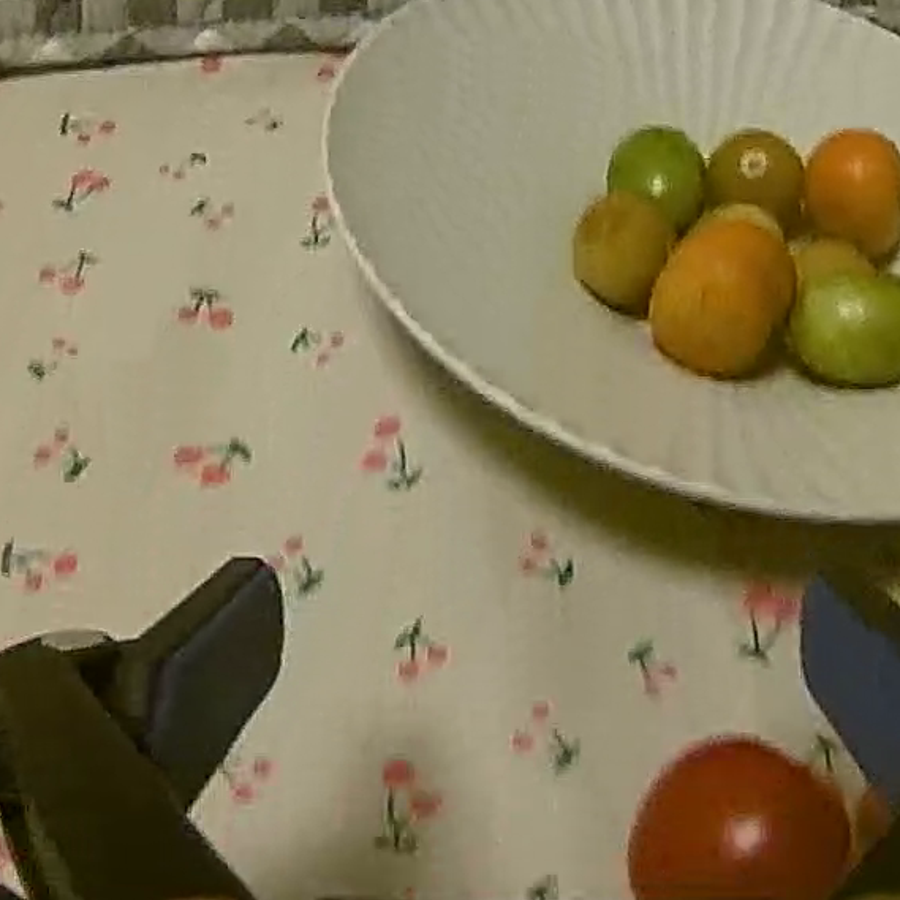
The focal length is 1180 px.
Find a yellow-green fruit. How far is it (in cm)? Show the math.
Location: (623, 238)
Endpoints: (596, 296), (643, 196)
Span in pixels = √((643 - 596)² + (296 - 196)²) = 110 px
Actual span ≈ 2.7 cm
Distance = focal length × actual span / span in pixels = 1180 × 2.7 / 110 = 29.0 cm
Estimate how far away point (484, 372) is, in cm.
22.9
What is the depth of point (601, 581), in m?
0.243
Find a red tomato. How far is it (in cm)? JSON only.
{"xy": [737, 823], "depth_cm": 17.9}
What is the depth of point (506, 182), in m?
0.307
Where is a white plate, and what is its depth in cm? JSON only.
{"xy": [483, 109], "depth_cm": 31.6}
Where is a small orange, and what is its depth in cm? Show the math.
Location: (853, 174)
Endpoints: (835, 238), (886, 138)
Span in pixels = √((886 - 835)² + (238 - 138)²) = 112 px
Actual span ≈ 3.0 cm
Distance = focal length × actual span / span in pixels = 1180 × 3.0 / 112 = 31.6 cm
